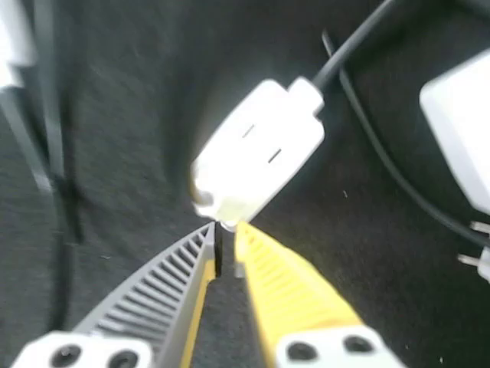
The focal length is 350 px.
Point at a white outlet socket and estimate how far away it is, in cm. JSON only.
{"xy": [260, 154], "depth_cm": 11.8}
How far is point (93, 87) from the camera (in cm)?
14.0
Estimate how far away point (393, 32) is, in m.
0.13
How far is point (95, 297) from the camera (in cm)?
15.7
